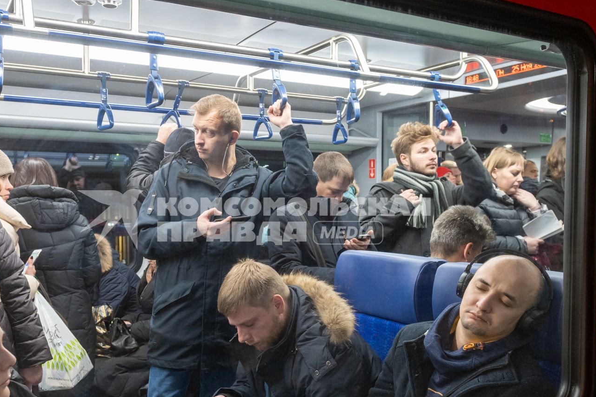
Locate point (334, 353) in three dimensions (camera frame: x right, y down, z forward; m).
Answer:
(0.10, 0.45, 1.72)

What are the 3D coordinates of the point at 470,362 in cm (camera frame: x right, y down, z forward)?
(47, 45, 166)

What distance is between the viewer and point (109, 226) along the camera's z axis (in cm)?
181

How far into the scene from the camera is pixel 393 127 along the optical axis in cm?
219

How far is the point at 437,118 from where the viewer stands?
212 centimetres

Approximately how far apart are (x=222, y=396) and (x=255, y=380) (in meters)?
0.11

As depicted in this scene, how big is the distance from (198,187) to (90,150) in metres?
0.35

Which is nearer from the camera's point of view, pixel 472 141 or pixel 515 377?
pixel 515 377

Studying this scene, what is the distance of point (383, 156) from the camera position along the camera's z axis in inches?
80.9

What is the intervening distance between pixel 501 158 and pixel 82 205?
141 centimetres

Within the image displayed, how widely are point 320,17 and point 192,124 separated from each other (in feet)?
2.49

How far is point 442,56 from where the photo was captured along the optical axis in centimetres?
189

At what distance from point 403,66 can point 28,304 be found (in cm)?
144

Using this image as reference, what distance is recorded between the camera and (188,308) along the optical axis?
71.4 inches

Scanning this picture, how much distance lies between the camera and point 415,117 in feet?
7.08

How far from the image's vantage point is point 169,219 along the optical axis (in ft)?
6.20

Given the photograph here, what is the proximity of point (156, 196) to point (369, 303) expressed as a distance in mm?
794

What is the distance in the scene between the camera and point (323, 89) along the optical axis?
85.9 inches

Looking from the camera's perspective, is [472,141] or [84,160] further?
[472,141]

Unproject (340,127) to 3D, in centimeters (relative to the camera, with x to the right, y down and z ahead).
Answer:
(14, -24, 208)
